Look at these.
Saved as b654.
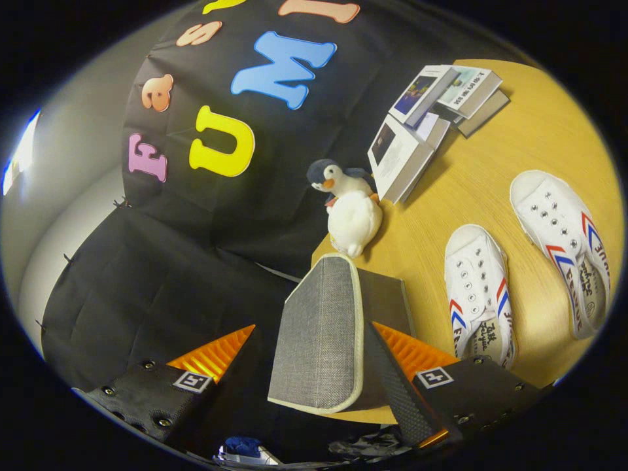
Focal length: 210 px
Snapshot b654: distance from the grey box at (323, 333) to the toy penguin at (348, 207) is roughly 376 millimetres
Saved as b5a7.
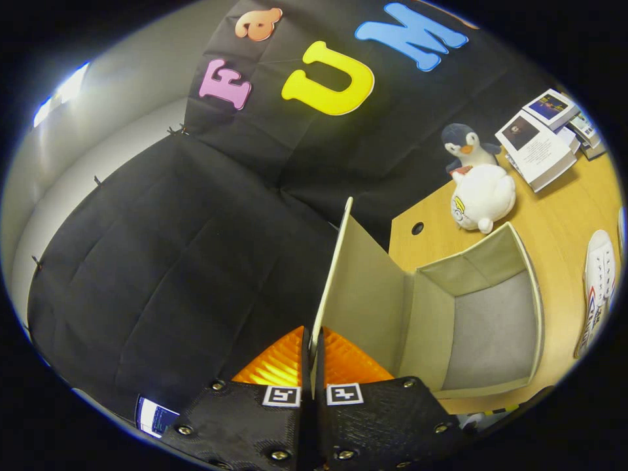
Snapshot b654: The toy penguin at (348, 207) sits 525 millimetres from the camera.
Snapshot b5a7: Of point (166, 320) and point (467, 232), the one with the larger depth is point (166, 320).
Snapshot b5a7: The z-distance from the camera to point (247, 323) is 726 millimetres.
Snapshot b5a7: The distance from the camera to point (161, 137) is 983 millimetres.
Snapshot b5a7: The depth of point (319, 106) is 680 millimetres.
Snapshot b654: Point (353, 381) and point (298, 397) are 83 millimetres apart.
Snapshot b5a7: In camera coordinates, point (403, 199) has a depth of 869 millimetres.
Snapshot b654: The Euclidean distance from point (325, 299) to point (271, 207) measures 780 millimetres.
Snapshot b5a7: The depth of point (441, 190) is 690 millimetres.
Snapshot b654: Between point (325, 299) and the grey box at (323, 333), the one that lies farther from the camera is point (325, 299).
